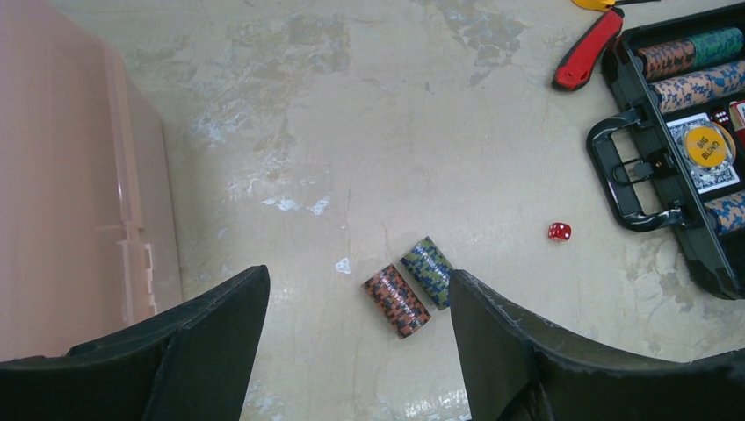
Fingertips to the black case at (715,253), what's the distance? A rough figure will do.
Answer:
44 cm
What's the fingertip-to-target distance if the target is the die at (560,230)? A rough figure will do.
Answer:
34 cm
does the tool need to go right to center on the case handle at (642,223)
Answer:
yep
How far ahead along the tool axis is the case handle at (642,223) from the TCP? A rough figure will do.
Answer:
19 cm
